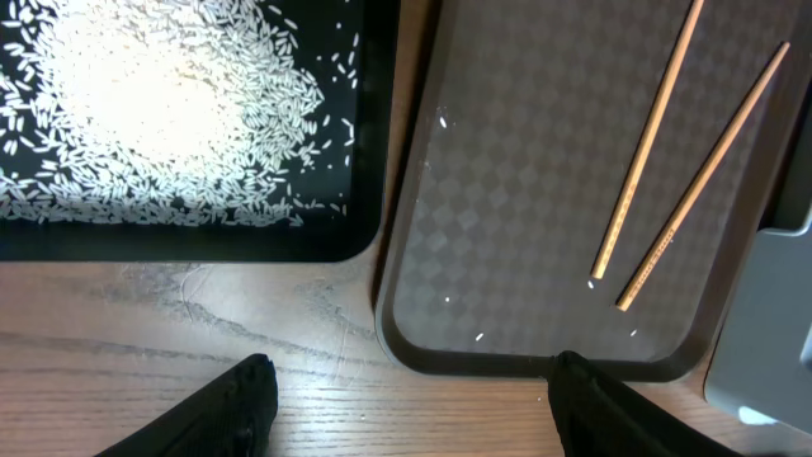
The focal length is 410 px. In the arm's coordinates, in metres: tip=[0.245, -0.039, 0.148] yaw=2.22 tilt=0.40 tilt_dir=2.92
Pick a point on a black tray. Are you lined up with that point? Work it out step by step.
Black tray: pixel (331, 239)
Spot straight below the gripper: (332, 249)
Error right in the image ≈ 0.003 m
Error up in the image ≈ 0.000 m
Image right, in the arm's axes = (cos(yaw), sin(yaw)) = (cos(2.22), sin(2.22)) = (-0.605, 0.797)
Image up, in the arm's axes = (-sin(yaw), cos(yaw)) = (-0.797, -0.605)
Move = error right × image right + error up × image up = 0.003 × (-0.605, 0.797) + 0.000 × (-0.797, -0.605) = (-0.002, 0.002) m
Goal = tip + move = (0.245, -0.039) + (-0.002, 0.002) = (0.243, -0.037) m
Distance to move = √((-0.002)² + 0.002²) = 0.003 m
Lined up (within 0.02 m)? 0.003 < 0.02, so yes
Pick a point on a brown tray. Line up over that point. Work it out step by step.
Brown tray: pixel (548, 67)
Spot straight below the gripper: (332, 249)
Error right in the image ≈ 0.140 m
Error up in the image ≈ 0.101 m
Image right, in the arm's axes = (cos(yaw), sin(yaw)) = (cos(2.22), sin(2.22)) = (-0.605, 0.797)
Image up, in the arm's axes = (-sin(yaw), cos(yaw)) = (-0.797, -0.605)
Move = error right × image right + error up × image up = 0.140 × (-0.605, 0.797) + 0.101 × (-0.797, -0.605) = (-0.165, 0.050) m
Goal = tip + move = (0.245, -0.039) + (-0.165, 0.050) = (0.080, 0.011) m
Distance to move = √((-0.165)² + 0.050²) = 0.172 m
Lined up to begin with (within 0.02 m)? 0.172 ≥ 0.02, so no
